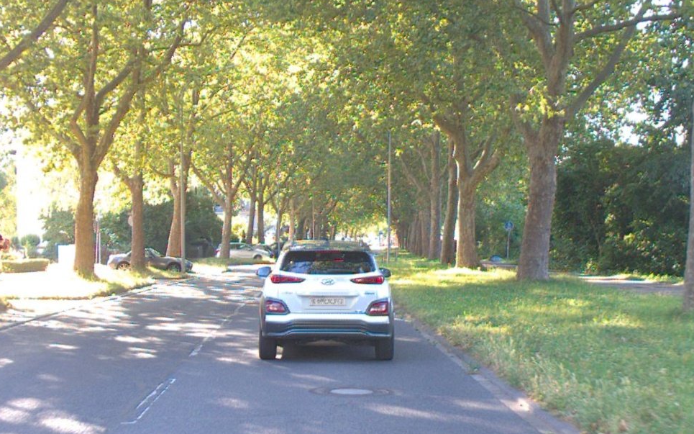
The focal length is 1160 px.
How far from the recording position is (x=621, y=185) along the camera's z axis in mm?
48862

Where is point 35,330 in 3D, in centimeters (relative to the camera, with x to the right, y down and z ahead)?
(-539, 187, 1998)

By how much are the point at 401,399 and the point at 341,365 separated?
10.4 feet

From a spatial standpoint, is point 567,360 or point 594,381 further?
point 567,360

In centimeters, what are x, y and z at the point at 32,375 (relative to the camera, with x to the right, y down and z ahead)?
(-366, 176, 1342)

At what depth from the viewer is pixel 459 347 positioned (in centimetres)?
1701

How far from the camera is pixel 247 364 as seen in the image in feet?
48.7

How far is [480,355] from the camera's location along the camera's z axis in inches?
613

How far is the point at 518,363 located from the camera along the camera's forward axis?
12.6m

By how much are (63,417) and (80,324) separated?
38.0 ft

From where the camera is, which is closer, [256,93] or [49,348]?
[49,348]

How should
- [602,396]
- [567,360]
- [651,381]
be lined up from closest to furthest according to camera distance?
[602,396], [651,381], [567,360]

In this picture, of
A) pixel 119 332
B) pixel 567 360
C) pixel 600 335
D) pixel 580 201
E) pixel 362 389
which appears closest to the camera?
pixel 362 389

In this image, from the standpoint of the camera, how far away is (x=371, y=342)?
1503cm

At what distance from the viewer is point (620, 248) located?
46259 mm

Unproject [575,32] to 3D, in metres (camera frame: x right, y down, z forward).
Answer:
(7.07, -5.43, 36.27)

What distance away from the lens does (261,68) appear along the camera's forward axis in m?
59.2

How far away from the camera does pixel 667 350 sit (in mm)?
13299

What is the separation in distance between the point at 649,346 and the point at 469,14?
15.4m

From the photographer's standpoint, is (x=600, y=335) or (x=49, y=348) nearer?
(x=600, y=335)

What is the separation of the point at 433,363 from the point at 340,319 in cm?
149

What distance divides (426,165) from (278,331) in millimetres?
65646

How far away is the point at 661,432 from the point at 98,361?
849cm
